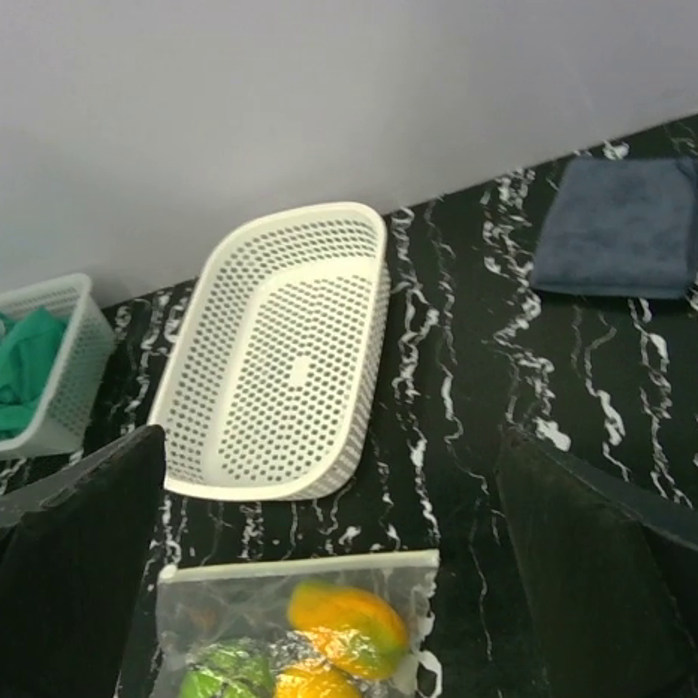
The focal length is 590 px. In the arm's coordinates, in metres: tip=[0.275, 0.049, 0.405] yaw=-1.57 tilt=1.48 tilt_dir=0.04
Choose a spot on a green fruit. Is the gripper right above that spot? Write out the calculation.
Green fruit: at (227, 680)
Going straight down, the gripper lands at: (547, 656)
Gap right in the picture ≈ -0.237 m
Gap up in the picture ≈ -0.013 m
Picture right, in the arm's axes = (cos(yaw), sin(yaw)) = (cos(-1.57), sin(-1.57)) = (0.001, -1.000)
Picture up, in the arm's axes = (-sin(yaw), cos(yaw)) = (1.000, 0.001)
Move = gap right × picture right + gap up × picture up = -0.237 × (0.001, -1.000) + (-0.013) × (1.000, 0.001) = (-0.013, 0.237) m
Target = tip + move = (0.275, 0.049) + (-0.013, 0.237) = (0.262, 0.286) m
Length of the move = √((-0.013)² + 0.237²) = 0.237 m
Lined up (within 0.02 m)? 0.237 ≥ 0.02, so no
